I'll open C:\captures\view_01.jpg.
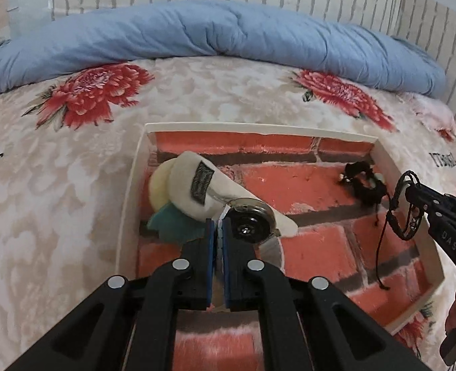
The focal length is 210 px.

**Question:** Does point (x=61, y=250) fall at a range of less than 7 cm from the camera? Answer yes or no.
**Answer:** No

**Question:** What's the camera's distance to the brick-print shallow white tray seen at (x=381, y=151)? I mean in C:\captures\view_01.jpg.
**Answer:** 24.9 cm, roughly.

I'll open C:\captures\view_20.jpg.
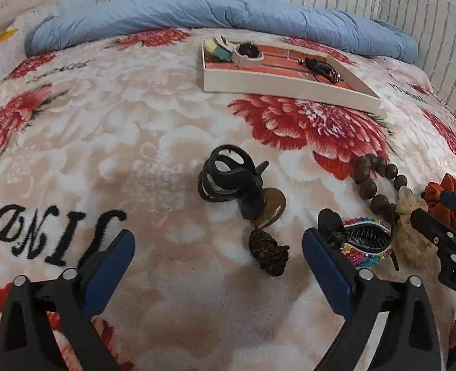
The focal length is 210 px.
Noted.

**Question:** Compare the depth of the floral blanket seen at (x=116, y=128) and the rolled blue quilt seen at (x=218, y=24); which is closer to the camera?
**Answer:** The floral blanket.

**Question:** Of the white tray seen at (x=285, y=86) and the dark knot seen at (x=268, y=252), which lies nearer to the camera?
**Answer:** The dark knot is the nearer one.

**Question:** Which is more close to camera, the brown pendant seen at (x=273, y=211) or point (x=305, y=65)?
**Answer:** The brown pendant seen at (x=273, y=211) is nearer.

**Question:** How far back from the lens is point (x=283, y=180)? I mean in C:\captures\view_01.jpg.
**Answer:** Roughly 21.8 cm from the viewpoint.

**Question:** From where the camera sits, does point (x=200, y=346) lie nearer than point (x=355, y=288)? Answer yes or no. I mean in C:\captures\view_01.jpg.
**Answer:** Yes

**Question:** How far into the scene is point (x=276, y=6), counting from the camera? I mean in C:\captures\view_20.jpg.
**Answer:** Depth: 59.7 cm.

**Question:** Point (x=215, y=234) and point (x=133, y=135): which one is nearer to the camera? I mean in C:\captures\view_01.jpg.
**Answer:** Point (x=215, y=234), by the look of it.

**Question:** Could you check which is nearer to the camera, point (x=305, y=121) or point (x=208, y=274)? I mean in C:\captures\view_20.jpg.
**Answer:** Point (x=208, y=274) is nearer.

